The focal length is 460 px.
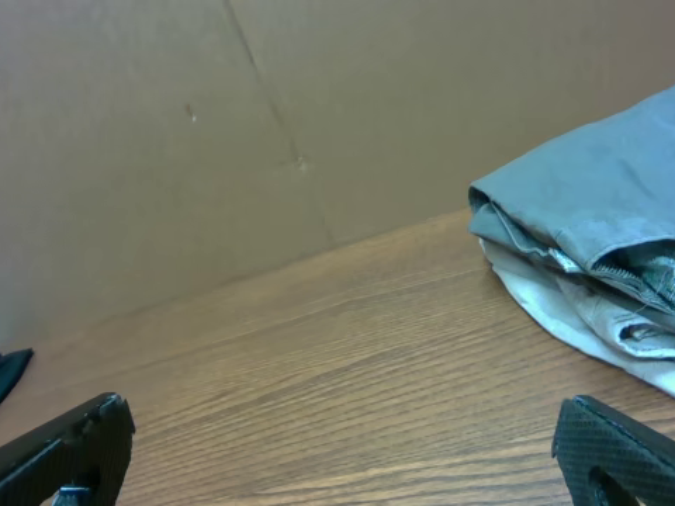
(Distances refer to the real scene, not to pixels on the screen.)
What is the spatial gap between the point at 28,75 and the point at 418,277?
1.720 feet

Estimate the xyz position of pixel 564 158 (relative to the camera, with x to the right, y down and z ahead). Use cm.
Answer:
(18.9, -7.9, 37.5)

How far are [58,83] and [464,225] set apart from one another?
0.527 metres

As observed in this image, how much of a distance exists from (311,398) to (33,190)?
0.507m

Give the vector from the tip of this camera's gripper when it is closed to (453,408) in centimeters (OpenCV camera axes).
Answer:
(8.2, 7.7, 23.1)

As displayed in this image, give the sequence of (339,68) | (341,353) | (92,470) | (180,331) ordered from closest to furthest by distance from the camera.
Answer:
(92,470) → (341,353) → (339,68) → (180,331)

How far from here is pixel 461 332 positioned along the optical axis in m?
0.394

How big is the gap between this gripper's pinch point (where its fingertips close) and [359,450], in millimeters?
253

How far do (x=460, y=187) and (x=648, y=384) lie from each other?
359 mm

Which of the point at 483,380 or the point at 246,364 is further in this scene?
the point at 246,364

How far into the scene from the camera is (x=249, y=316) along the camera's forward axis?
0.566 metres

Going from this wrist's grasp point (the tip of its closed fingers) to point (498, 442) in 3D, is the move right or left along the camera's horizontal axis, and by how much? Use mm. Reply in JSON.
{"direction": "right", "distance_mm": 102}

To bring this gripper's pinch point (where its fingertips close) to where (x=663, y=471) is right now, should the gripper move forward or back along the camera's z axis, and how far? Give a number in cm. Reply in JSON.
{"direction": "back", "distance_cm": 3.1}

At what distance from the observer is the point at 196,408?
44.2cm

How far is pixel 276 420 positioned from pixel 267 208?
319mm

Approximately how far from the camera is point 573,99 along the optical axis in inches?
21.08

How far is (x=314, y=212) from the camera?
2.053 ft

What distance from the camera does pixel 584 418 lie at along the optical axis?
8.5 centimetres

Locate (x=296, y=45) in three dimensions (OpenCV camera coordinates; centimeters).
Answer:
(-4.8, -23.9, 52.3)

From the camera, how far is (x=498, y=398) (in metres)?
0.318

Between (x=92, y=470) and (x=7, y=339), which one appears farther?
(x=7, y=339)

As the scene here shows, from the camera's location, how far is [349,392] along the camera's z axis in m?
0.379

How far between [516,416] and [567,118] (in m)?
0.401

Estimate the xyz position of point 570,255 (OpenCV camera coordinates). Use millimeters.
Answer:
(136, 1, 263)

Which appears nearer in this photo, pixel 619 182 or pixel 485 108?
pixel 619 182

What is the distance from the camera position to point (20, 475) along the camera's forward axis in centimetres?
6.4

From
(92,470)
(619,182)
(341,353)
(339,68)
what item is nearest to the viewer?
(92,470)
